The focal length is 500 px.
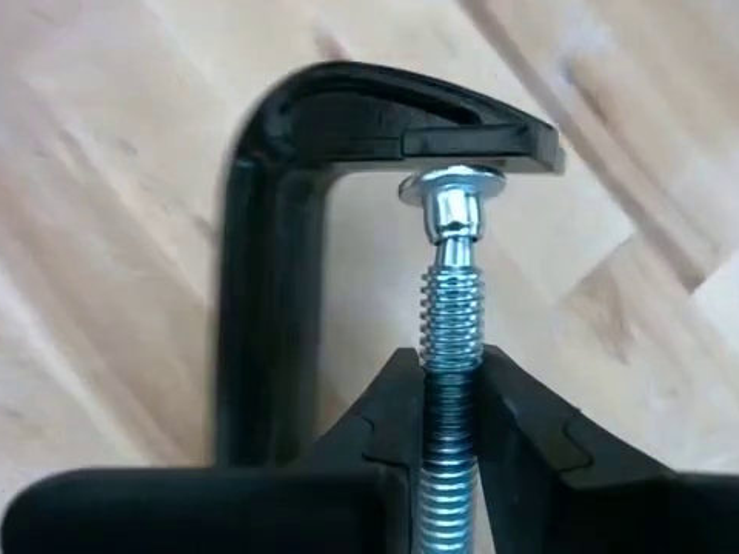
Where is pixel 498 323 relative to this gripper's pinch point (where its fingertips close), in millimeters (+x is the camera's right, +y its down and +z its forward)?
(25, -3, 55)

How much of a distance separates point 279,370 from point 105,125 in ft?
0.320

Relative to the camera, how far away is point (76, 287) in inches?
5.93

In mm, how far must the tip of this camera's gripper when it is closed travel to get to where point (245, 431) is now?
53

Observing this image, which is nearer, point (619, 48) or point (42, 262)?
point (42, 262)

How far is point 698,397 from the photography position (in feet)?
0.550

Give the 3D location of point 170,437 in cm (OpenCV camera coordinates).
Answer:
(-5.8, 4.7, 14.7)

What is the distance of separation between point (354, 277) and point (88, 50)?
0.110 meters

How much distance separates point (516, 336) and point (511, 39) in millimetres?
108

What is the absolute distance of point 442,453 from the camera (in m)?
0.090

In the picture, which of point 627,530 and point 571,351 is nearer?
point 627,530

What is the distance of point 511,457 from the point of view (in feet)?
0.237

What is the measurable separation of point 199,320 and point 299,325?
43mm

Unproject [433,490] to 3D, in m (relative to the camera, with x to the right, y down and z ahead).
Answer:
(0.012, 0.040, 0.091)

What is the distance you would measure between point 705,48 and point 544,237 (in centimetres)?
10.9

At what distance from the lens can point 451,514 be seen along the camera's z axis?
0.091m

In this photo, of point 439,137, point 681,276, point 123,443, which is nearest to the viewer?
point 439,137

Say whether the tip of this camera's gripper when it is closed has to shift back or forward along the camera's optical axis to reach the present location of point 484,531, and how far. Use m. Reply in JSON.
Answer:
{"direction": "forward", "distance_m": 0.044}

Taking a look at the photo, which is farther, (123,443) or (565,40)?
(565,40)

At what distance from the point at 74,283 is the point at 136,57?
74 mm

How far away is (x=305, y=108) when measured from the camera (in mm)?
103

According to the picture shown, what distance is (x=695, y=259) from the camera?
0.175 m

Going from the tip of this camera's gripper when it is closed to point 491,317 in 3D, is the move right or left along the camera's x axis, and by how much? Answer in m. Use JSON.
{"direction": "right", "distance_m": 0.023}

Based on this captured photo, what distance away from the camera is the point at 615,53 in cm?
18.3

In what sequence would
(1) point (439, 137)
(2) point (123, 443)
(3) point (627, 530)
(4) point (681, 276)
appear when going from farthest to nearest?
(4) point (681, 276) → (2) point (123, 443) → (1) point (439, 137) → (3) point (627, 530)

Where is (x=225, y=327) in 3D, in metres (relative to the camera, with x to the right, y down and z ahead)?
(-0.034, 0.012, 0.120)

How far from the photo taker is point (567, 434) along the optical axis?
0.064 m
